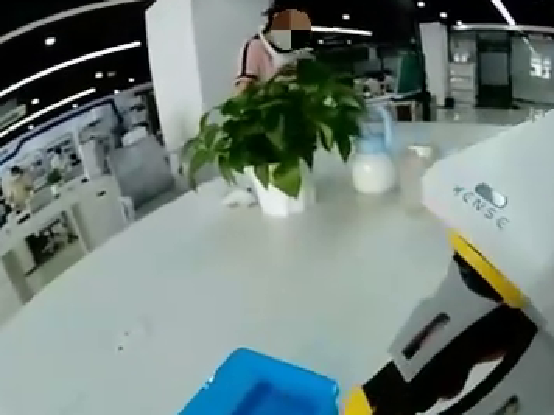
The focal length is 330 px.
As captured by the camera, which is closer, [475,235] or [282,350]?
[475,235]

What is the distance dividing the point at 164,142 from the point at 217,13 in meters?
1.392

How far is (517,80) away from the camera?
4156mm

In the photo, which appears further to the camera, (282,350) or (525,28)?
(525,28)

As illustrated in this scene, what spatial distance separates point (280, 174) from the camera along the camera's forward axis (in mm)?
647

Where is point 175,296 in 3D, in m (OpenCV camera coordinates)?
(-0.187, 0.146, 0.554)

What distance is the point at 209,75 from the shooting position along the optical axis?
2795 mm

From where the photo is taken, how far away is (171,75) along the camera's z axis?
2949 mm

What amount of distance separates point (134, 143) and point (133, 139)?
0.554 m

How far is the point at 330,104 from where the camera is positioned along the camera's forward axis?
0.629 metres

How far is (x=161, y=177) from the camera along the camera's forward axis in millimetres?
2348

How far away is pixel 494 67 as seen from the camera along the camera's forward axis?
434.0 centimetres

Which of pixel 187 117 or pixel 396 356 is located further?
pixel 187 117

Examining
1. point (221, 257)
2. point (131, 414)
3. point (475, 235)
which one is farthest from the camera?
point (221, 257)

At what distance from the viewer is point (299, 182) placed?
0.637 meters

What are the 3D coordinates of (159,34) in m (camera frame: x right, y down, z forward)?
(-1.293, -1.721, 2.858)

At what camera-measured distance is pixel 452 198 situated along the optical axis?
6.5cm

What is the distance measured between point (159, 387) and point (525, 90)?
19.744 ft

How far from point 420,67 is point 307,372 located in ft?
6.206

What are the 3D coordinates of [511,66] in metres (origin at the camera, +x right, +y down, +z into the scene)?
(3.632, -2.606, 4.155)

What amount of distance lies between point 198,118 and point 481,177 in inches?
120.61

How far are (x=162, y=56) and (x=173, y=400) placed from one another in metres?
3.301

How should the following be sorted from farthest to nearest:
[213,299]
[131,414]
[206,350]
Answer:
[213,299] → [206,350] → [131,414]
